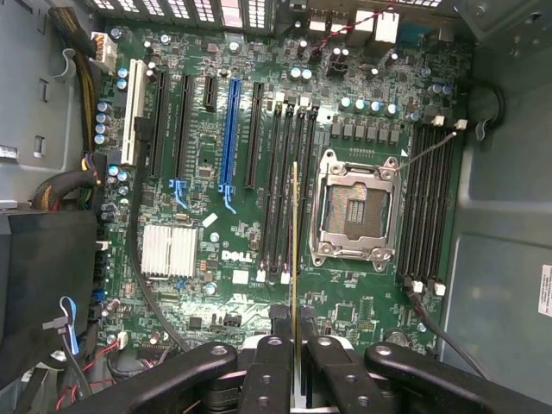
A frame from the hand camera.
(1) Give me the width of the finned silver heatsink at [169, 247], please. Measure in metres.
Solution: 0.045 m
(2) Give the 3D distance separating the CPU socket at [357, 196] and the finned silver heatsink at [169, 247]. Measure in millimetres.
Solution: 170 mm
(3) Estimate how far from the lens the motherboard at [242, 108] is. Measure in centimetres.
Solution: 29.5 cm
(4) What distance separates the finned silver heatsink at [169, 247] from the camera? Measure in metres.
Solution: 0.292 m
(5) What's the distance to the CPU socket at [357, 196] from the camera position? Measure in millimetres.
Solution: 300 mm
